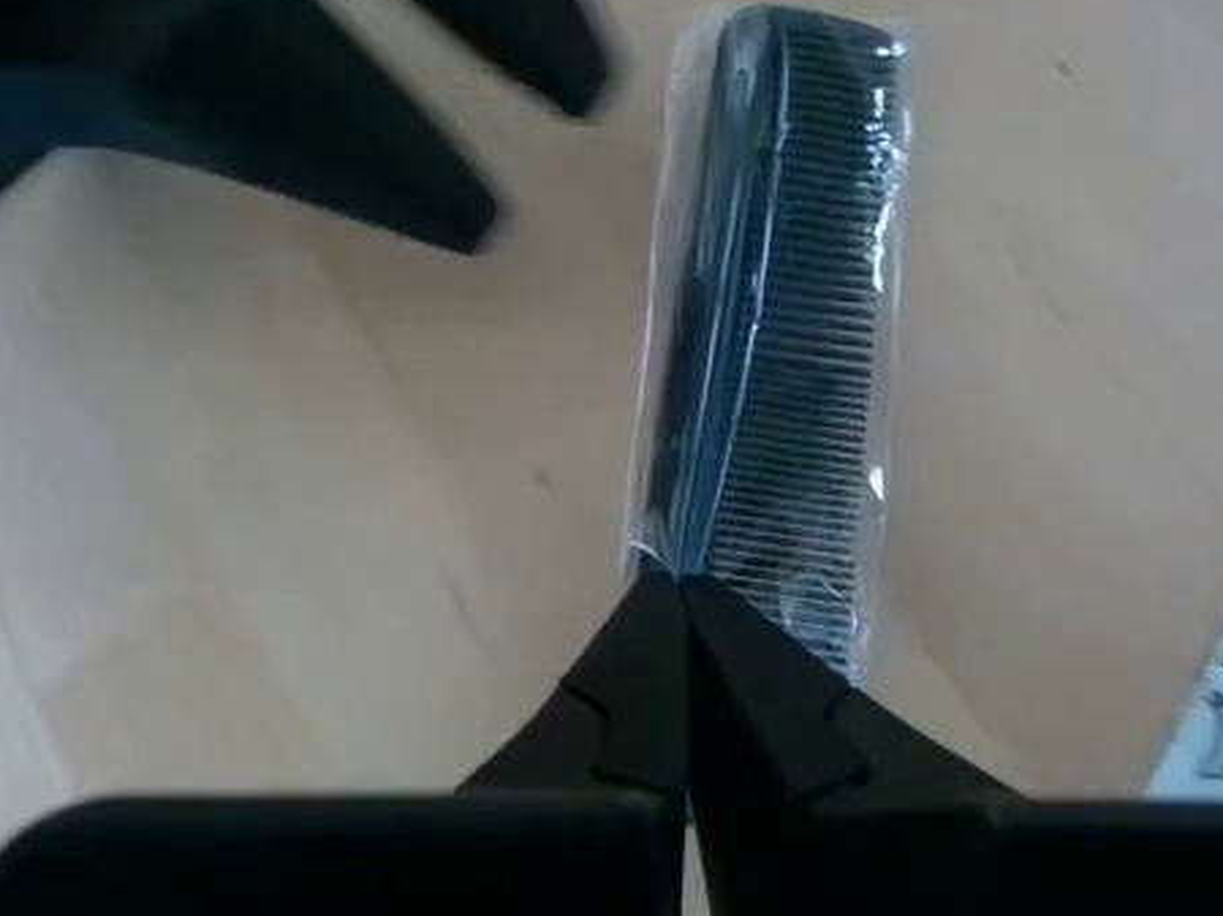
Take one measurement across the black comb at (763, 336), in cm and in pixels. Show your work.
Actual span ≈ 3.2 cm
Opposite edges: (671, 328), (882, 348)
Apparent span = √((882 - 671)² + (348 - 328)²) = 212 px
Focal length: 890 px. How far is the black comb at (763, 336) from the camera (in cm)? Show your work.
Distance from the camera = focal length · actual span / apparent span = 890 · 3.2 / 212 = 13.4 cm
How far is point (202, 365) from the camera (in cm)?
16.8
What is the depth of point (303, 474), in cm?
16.0
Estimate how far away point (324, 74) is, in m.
0.130
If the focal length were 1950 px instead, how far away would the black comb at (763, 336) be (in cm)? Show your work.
Distance from the camera = focal length · actual span / apparent span = 1950 · 3.2 / 212 = 29.4 cm
